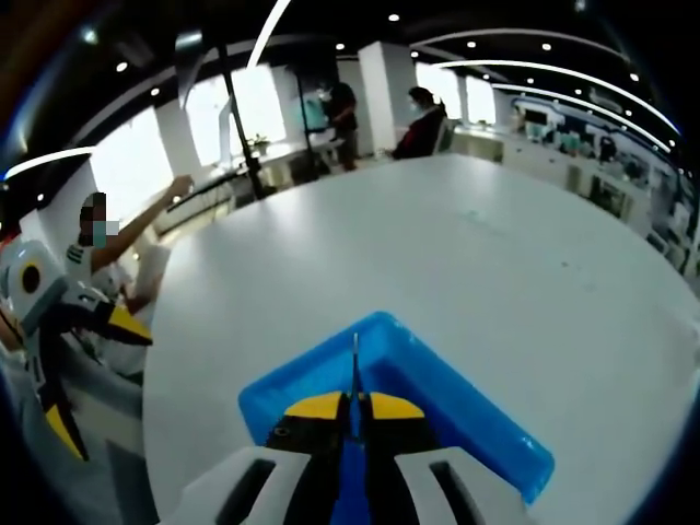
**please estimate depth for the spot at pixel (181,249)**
18.7 in

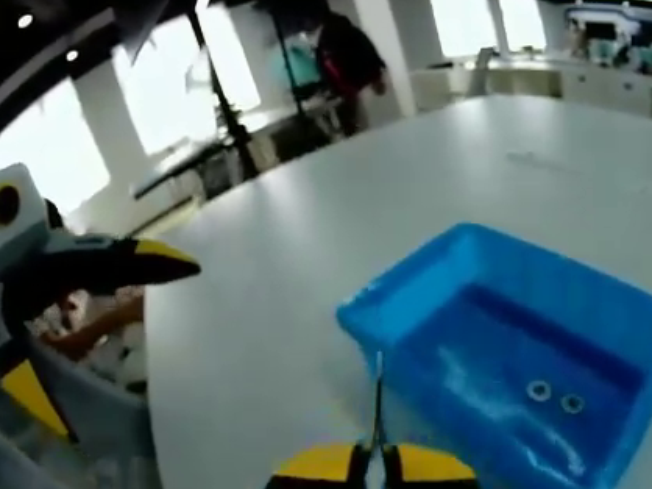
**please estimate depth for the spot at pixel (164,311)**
14.6 in

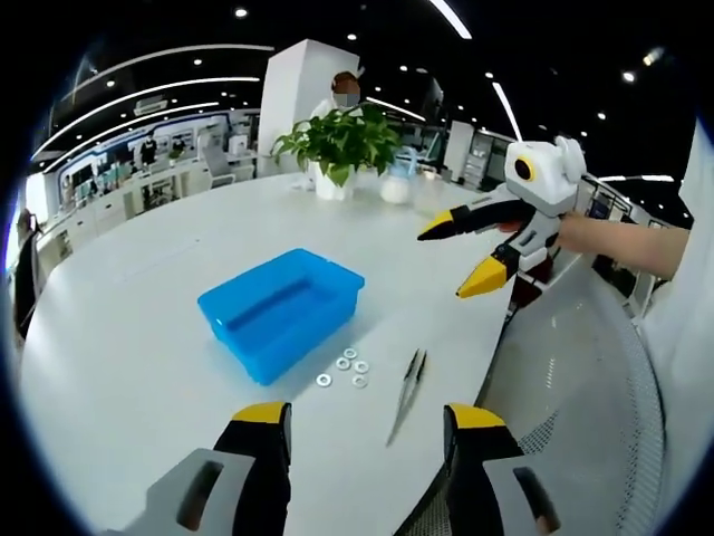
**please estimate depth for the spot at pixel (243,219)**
21.2 in

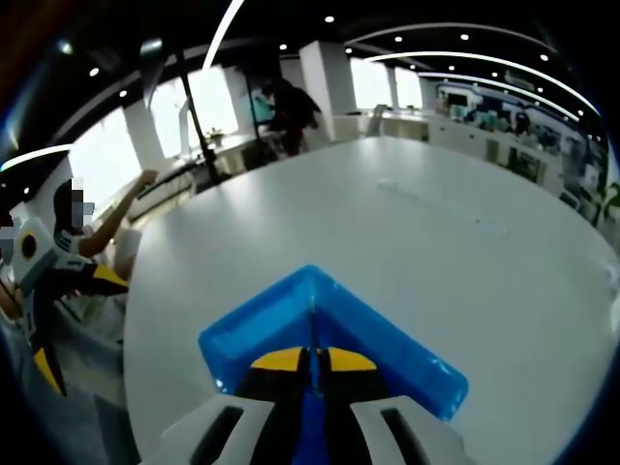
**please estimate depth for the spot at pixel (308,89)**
116.0 in

